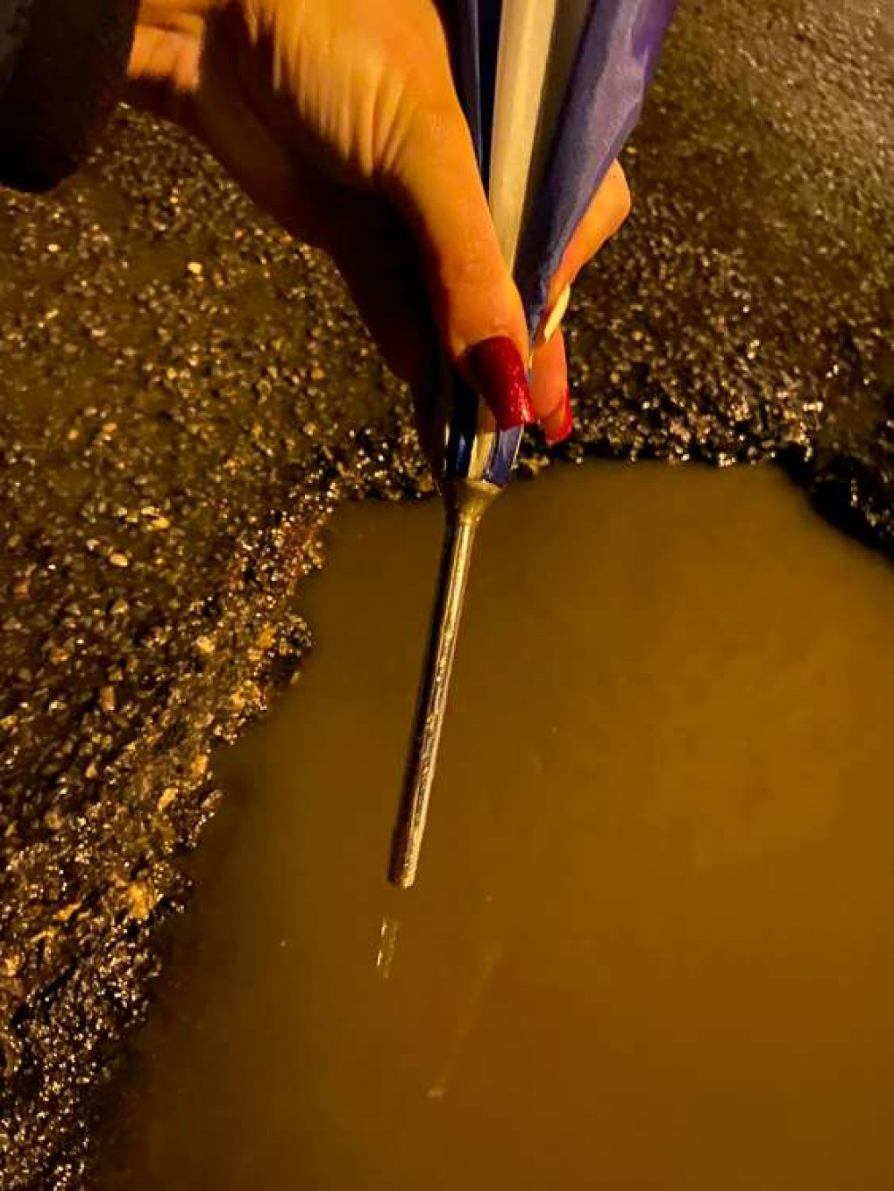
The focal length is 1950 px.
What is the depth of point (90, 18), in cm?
45.6
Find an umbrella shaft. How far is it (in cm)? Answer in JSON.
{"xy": [433, 691], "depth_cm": 49.2}
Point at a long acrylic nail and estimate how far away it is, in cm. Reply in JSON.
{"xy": [501, 381], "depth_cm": 45.7}
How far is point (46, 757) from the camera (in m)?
0.603
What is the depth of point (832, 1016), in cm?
62.8
